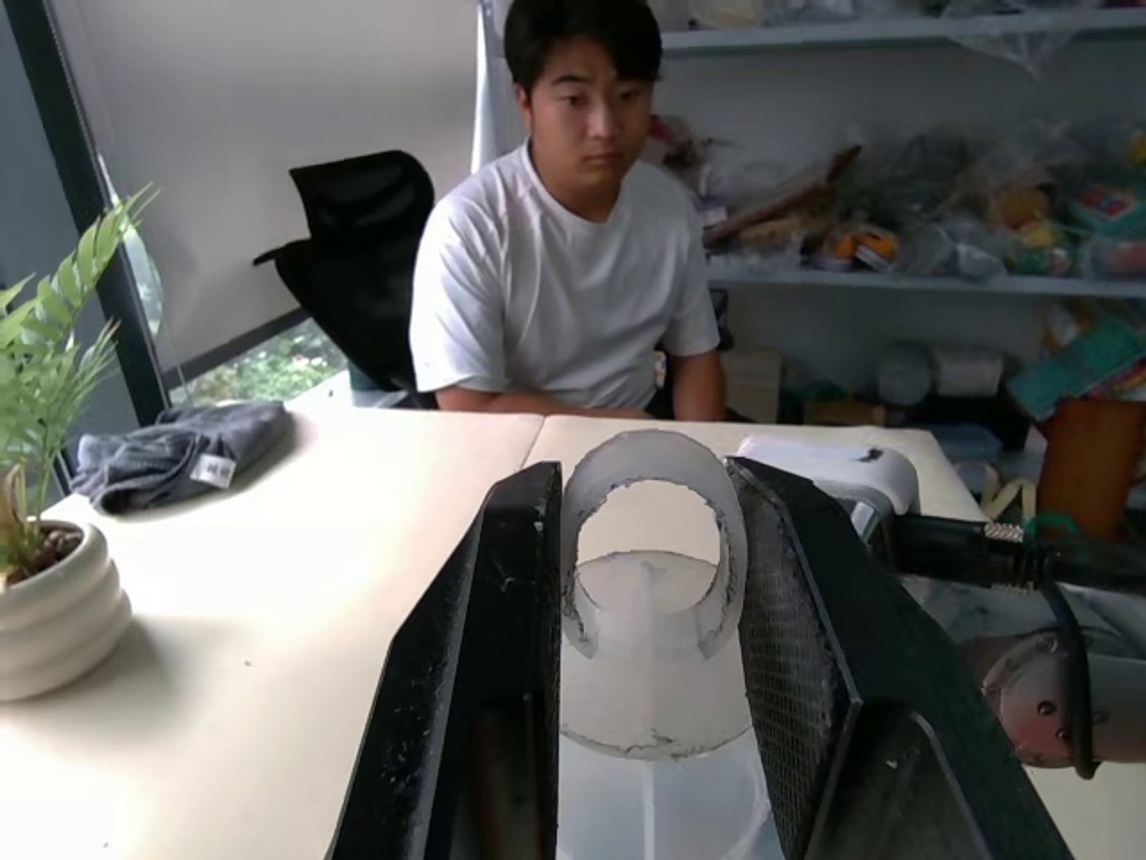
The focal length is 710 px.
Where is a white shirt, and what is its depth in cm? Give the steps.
Location: (543, 300)
Edge pixels: (417, 264), (706, 291)
Span in pixels = sqrt((706 - 417)^2 + (291 - 264)^2) = 290 px
Physical span: about 41.2 cm
Depth = focal length * physical span / span in pixels = 710 * 41.2 / 290 = 100.9 cm
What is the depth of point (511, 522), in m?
0.077
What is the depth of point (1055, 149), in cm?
139.0
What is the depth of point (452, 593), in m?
0.070
